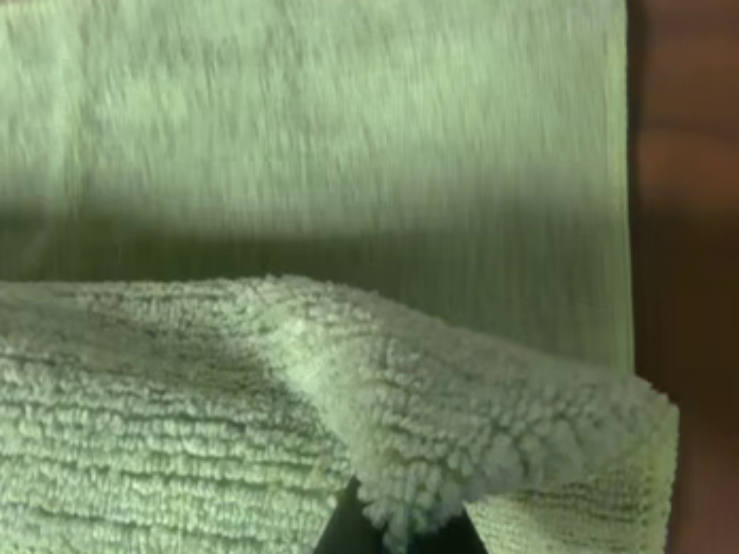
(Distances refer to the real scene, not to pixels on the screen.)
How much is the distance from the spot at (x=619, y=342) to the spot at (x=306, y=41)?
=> 4.4 inches
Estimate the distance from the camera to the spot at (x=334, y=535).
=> 3.0 inches
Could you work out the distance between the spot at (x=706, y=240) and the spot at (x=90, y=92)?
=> 6.7 inches
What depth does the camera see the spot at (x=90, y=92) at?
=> 7.9 inches
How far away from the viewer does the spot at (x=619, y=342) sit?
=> 6.1 inches
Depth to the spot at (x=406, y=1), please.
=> 7.0 inches
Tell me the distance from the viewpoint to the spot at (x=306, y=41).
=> 7.3 inches
